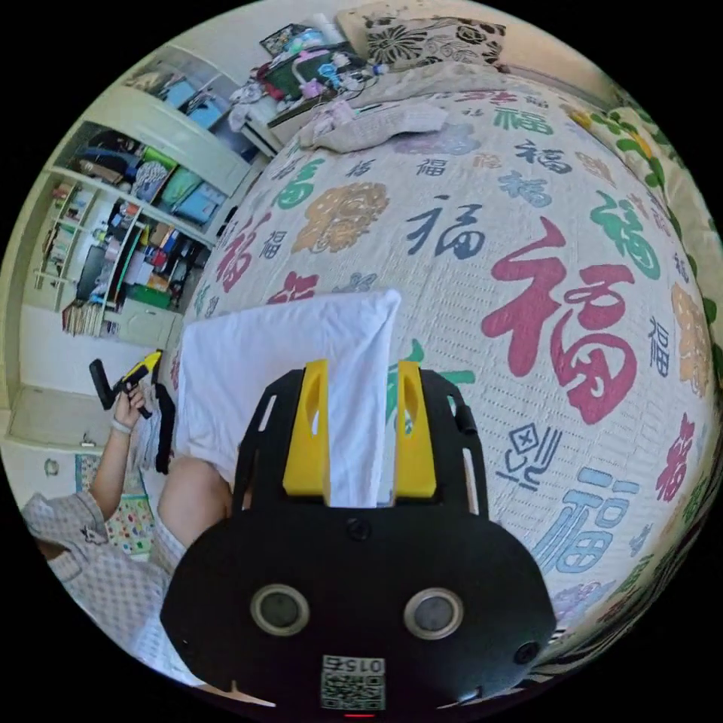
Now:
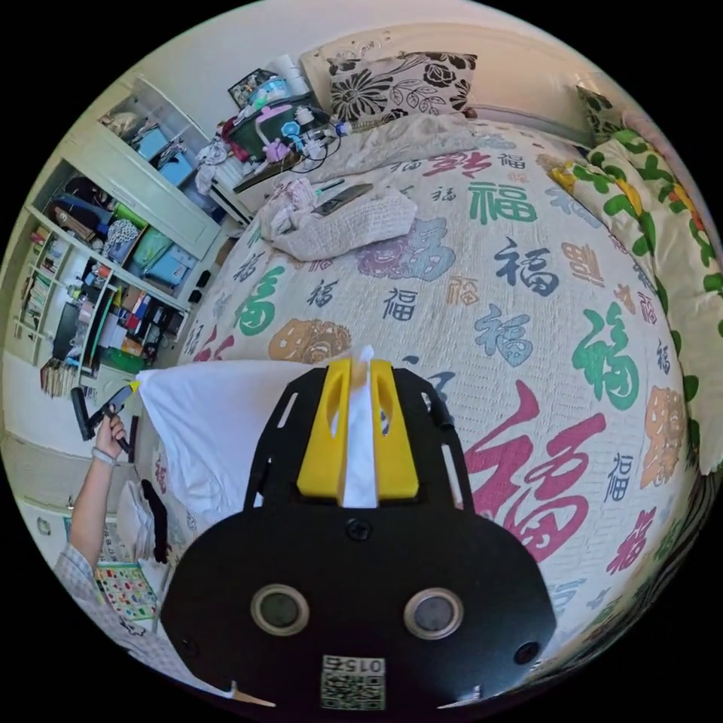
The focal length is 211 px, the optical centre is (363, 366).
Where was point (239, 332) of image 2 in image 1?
[277, 208]
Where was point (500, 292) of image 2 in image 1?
[520, 165]
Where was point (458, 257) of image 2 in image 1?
[483, 144]
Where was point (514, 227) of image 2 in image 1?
[533, 135]
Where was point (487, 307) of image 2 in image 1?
[509, 171]
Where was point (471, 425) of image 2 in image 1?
[502, 241]
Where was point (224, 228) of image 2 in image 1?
[254, 166]
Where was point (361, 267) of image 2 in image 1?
[396, 150]
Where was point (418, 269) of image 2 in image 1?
[448, 149]
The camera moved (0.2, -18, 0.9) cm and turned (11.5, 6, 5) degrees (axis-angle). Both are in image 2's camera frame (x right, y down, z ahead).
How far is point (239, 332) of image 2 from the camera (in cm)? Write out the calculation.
Same point in image 1: (277, 208)
Lens distortion: too large to triangulate
Depth ~ 40.0 cm
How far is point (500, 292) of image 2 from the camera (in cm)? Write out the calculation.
Same point in image 1: (520, 165)
Lens distortion: too large to triangulate
Depth ~ 24.6 cm
